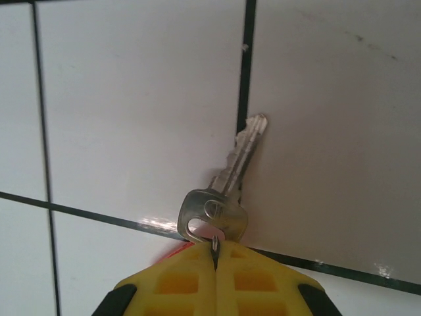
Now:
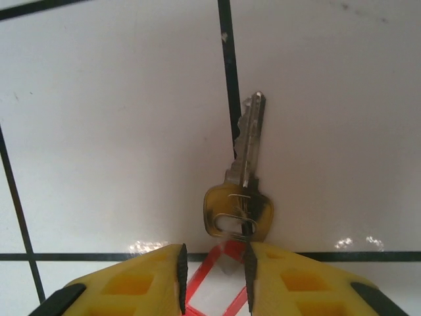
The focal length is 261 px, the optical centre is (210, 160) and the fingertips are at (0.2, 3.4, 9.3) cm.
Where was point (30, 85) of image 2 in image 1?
[74, 58]
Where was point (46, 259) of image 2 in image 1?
[62, 210]
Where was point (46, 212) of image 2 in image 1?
[69, 171]
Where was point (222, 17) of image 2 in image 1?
[246, 29]
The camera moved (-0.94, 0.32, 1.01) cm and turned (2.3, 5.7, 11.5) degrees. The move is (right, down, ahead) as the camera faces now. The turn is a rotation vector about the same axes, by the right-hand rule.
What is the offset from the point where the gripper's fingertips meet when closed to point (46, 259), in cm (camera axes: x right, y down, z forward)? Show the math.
In image 1: (62, 210)
Lens distortion: small
Corrected for the turn = (62, 210) rotated by (-2.3, -5.7, -11.5) degrees = (39, 258)
Parallax in x = 39 - 46 = -7 px, too small to triangulate
Depth by eye ~ 11.7 cm
Right of the camera ~ -7.5 cm
Down from the camera ~ 4.5 cm
Offset = (right, down, depth) - fingertips = (-7.5, 4.5, 11.7) - (0.2, 3.4, 9.3) = (-7.7, 1.1, 2.4) cm
If I closed now, would that point be between the fingertips? no
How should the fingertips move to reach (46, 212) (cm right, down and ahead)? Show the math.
In image 1: (69, 171)
Lens distortion: small
Corrected for the turn = (69, 171) rotated by (-2.3, -5.7, -11.5) degrees = (39, 215)
Parallax in x = 39 - 46 = -7 px, too small to triangulate
Depth by eye ~ 11.2 cm
Right of the camera = (x - centre x) * depth / focal length = (46 - 210) * 11.2 / 261 = -7.0 cm
Down from the camera = (y - centre y) * depth / focal length = (212 - 160) * 11.2 / 261 = 2.2 cm
Offset = (right, down, depth) - fingertips = (-7.0, 2.2, 11.2) - (0.2, 3.4, 9.3) = (-7.2, -1.2, 1.9) cm
If I closed now, would that point be between the fingertips? no
